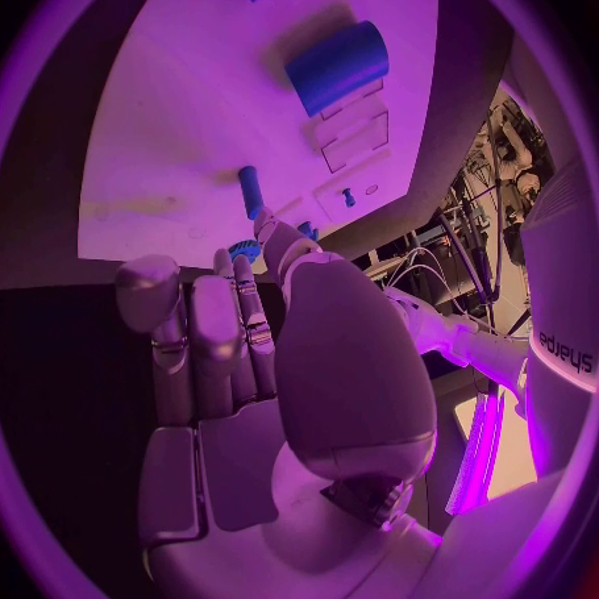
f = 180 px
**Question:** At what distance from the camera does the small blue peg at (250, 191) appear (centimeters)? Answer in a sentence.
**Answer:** Measured from the camera, the small blue peg at (250, 191) is 13.4 centimeters away.

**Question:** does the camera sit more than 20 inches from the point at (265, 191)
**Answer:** no

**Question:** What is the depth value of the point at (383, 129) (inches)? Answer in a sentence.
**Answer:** Measured from the camera, the point at (383, 129) is 5.2 inches away.

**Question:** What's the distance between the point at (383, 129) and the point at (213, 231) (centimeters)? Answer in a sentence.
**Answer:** From the point at (383, 129) to the point at (213, 231) it is 22.6 centimeters.

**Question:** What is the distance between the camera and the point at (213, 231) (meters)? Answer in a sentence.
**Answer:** The point at (213, 231) sits 0.218 meters from the camera.

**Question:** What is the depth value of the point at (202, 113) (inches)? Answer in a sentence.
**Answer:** Measured from the camera, the point at (202, 113) is 3.5 inches away.

